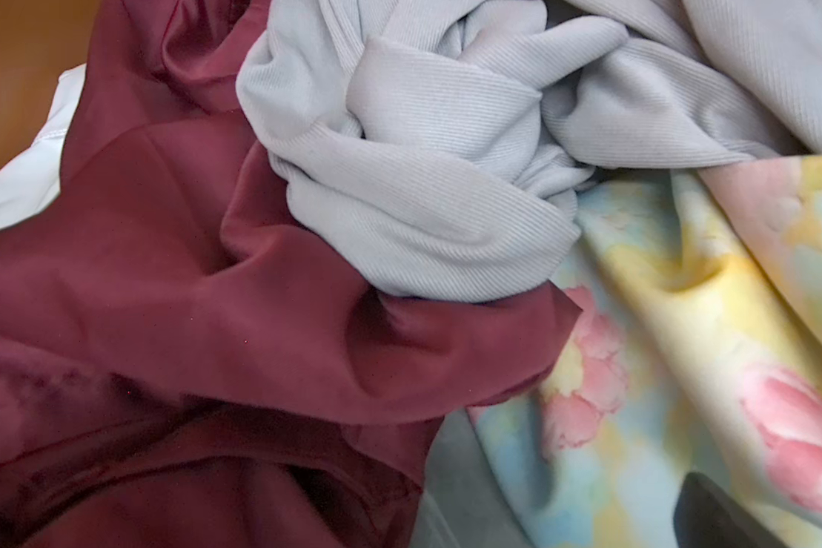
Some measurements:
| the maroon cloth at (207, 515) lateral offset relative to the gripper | 4.6 centimetres left |
